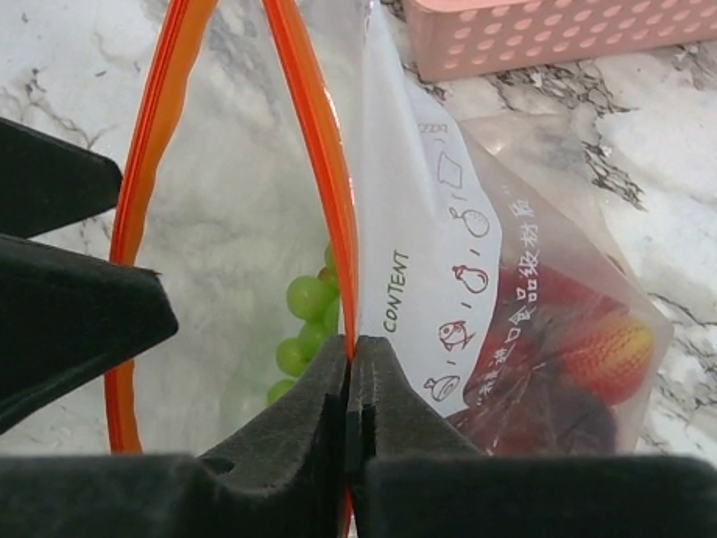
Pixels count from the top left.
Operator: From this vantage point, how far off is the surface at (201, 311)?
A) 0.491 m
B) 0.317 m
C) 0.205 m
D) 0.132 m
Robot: B) 0.317 m
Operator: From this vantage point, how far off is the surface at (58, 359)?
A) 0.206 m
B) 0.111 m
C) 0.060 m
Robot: B) 0.111 m
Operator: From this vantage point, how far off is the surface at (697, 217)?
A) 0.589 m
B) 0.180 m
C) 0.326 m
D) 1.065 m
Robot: C) 0.326 m
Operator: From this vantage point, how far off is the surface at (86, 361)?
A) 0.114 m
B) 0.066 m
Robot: A) 0.114 m
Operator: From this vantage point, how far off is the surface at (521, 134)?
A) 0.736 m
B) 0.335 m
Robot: B) 0.335 m
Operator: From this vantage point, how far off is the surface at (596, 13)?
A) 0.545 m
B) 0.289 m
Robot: B) 0.289 m
